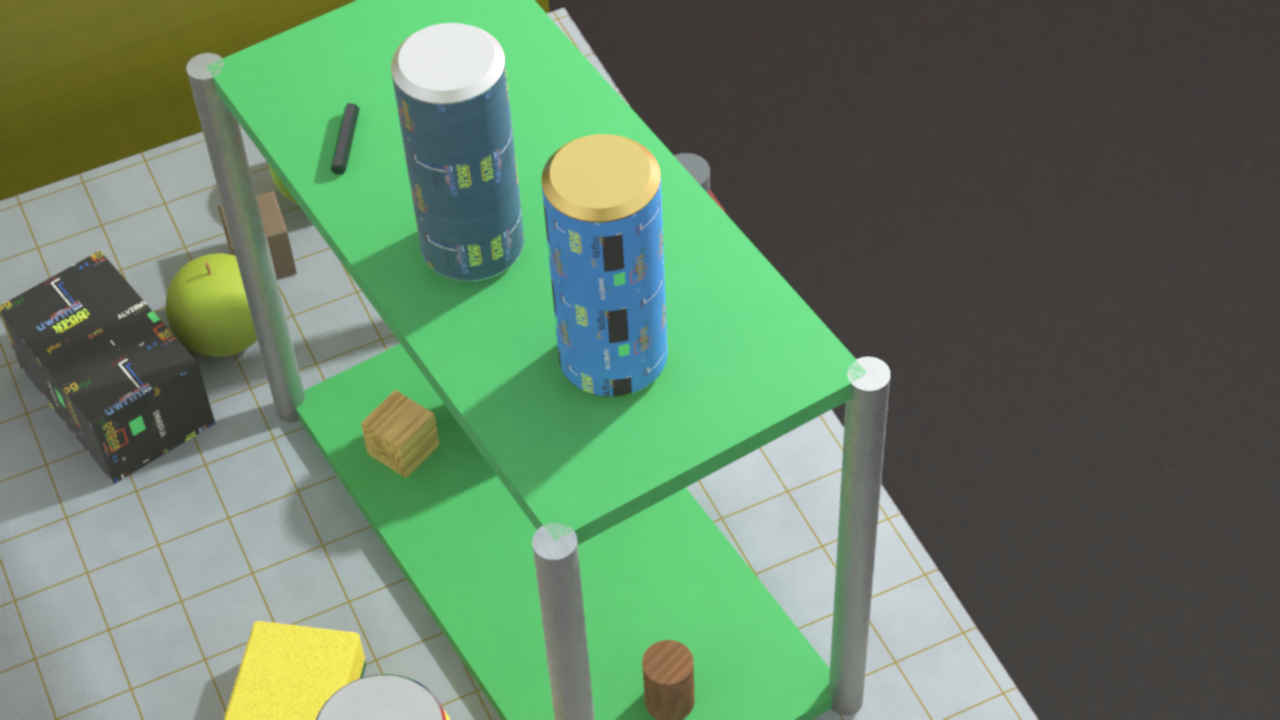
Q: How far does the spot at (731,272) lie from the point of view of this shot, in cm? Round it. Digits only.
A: 115
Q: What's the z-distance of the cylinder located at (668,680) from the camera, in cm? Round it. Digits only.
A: 129
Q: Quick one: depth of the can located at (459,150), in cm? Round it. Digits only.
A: 107
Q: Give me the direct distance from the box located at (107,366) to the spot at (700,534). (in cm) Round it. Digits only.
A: 39
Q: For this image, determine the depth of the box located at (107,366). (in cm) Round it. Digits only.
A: 144
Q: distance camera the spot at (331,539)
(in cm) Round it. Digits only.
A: 143
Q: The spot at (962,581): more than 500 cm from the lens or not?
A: nope
